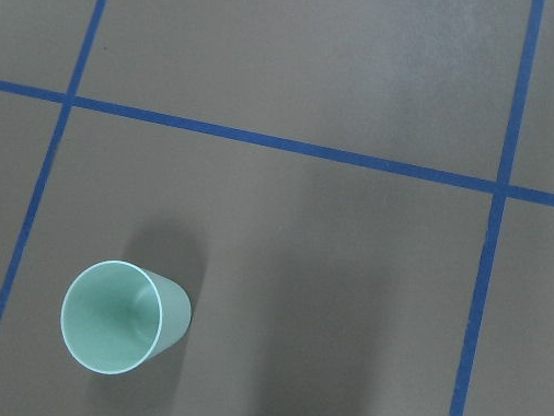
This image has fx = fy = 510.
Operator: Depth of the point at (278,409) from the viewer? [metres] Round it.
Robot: Around 0.41 metres.
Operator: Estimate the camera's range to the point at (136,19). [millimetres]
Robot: Around 498 millimetres.
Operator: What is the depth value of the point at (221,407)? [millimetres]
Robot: Around 420 millimetres.
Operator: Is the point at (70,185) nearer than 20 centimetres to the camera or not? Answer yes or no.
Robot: No.
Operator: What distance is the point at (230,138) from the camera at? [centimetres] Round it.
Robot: Around 46 centimetres.
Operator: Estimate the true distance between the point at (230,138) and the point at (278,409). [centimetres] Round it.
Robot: Around 24 centimetres.
